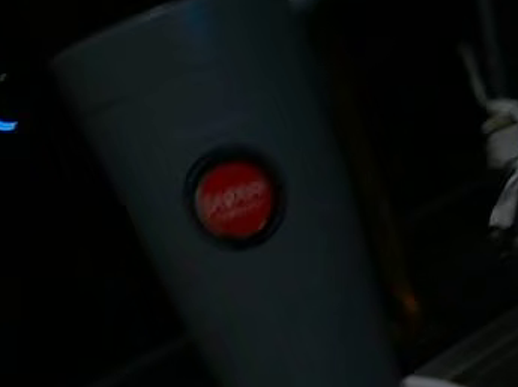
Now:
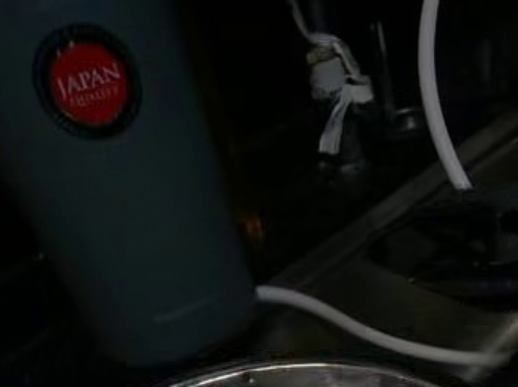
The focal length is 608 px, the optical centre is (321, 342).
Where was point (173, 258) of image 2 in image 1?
[311, 360]
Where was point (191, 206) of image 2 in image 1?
[332, 308]
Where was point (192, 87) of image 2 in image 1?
[340, 190]
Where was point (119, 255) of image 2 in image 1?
[258, 356]
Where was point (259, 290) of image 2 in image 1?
[405, 381]
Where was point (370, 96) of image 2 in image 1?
out of view
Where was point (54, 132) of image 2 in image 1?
[200, 245]
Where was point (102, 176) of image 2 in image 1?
[244, 283]
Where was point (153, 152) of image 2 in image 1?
[294, 259]
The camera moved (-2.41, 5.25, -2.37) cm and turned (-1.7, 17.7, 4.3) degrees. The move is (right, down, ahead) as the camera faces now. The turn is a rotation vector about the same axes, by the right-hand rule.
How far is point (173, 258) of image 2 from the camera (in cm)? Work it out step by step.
Same point in image 1: (311, 360)
Lens distortion: small
Without the rotation = (311, 360) rotated by (1.7, -17.7, -4.3) degrees = (117, 350)
Shift in y = 350 - 258 = 92 px
Pixels from centre = 350 - 342 = 8 px
Depth = (focal length * move down - pixels from centre * move ahead) / shift = (608 * 5.25 - 8 * (-2.37)) / 92 = (3192 - (-18.96)) / 92 = 3210.96 / 92 = 34.9 cm
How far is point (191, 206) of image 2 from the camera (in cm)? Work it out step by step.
Same point in image 1: (332, 308)
Lens distortion: small
Without the rotation = (332, 308) rotated by (1.7, -17.7, -4.3) degrees = (136, 294)
Shift in y = 294 - 206 = 88 px
Pixels from centre = 294 - 342 = -48 px
Depth = (focal length * move down - pixels from centre * move ahead) / shift = (608 * 5.25 - (-48) * (-2.37)) / 88 = (3192 - 113.76) / 88 = 3078.24 / 88 = 35.0 cm
